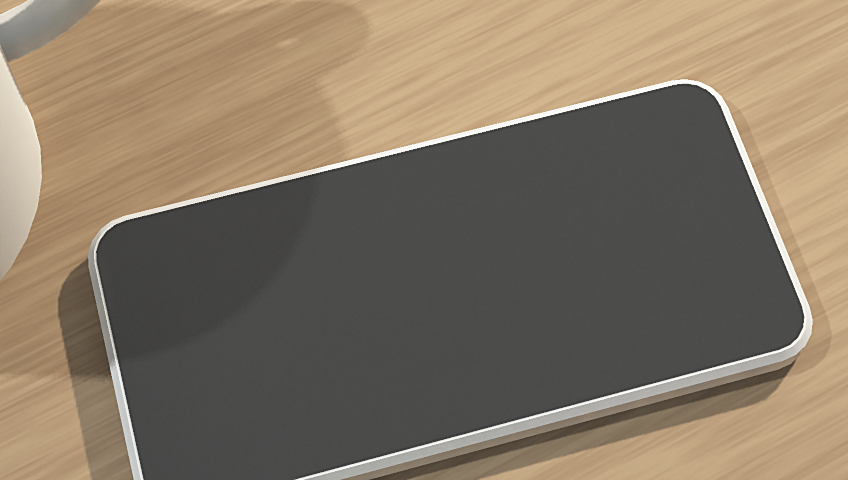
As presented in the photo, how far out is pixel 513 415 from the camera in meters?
0.336

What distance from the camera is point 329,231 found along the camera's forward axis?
354 millimetres

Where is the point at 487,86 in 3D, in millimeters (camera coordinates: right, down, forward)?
(14, -35, 378)

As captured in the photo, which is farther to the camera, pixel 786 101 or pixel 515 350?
pixel 786 101

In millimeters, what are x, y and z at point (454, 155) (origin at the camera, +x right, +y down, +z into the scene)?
(7, -18, 361)

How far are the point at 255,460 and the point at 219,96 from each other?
8.9 cm

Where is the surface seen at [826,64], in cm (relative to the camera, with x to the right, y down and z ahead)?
(9.1, -4.0, 38.0)

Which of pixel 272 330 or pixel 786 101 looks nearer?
pixel 272 330

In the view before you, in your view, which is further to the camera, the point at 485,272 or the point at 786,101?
the point at 786,101

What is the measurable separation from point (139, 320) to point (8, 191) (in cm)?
3.8

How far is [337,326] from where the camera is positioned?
345 mm

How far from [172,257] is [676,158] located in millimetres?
109

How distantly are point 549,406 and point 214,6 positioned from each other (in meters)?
0.125

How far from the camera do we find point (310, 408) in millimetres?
337

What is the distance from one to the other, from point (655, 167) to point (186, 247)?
0.101 metres

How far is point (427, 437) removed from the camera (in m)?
0.334

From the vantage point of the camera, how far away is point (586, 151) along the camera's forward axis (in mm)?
362

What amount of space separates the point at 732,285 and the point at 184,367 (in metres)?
0.114

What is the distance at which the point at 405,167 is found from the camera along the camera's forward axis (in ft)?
1.181

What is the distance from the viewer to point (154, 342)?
1.126ft

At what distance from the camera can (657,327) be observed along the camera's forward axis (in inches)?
13.55
